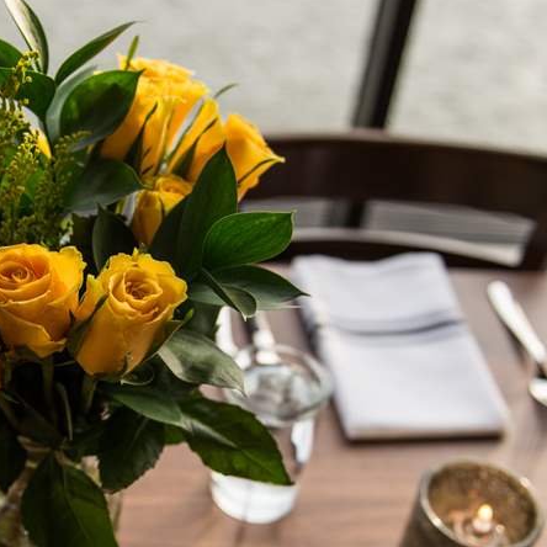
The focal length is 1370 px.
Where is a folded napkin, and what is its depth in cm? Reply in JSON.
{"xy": [398, 349], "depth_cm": 92.9}
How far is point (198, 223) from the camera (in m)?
0.61
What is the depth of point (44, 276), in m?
0.55
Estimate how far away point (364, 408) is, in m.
0.88
